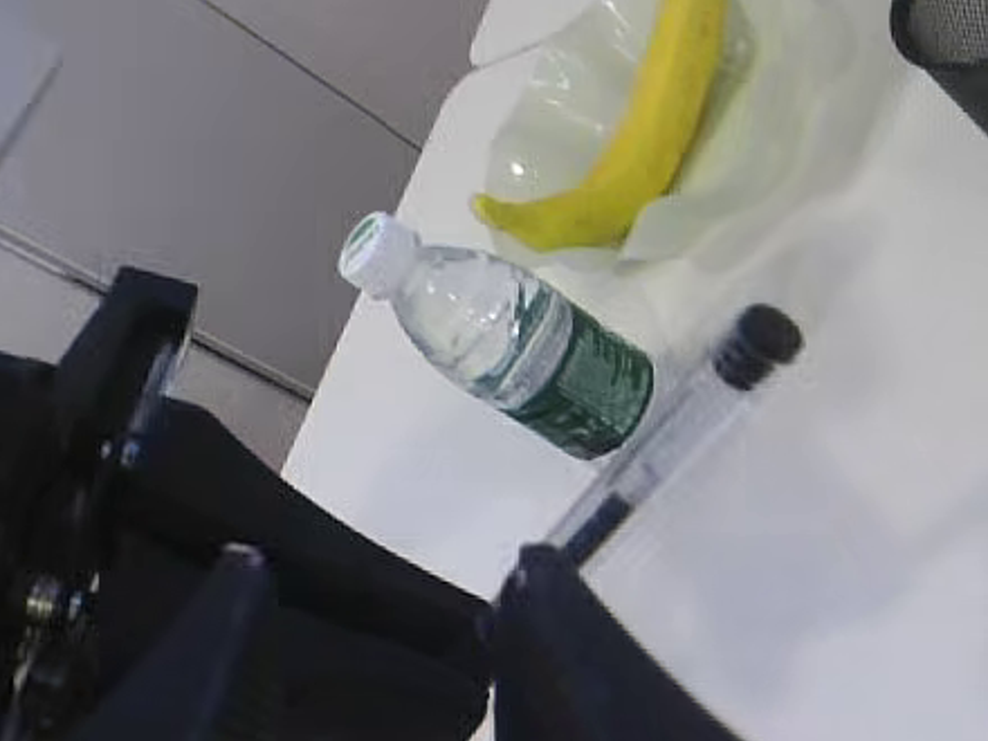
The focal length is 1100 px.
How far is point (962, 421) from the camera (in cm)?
40.3
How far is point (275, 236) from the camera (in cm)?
138.1
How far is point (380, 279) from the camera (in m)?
0.451
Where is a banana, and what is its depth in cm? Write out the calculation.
Location: (654, 102)
Edges: (530, 246), (728, 13)
Apparent span = sqrt((728 - 530)**2 + (246 - 13)**2) = 306 px
Real span ~ 16.8 cm
Depth = focal length * real span / apparent span = 1100 * 16.8 / 306 = 60.4 cm
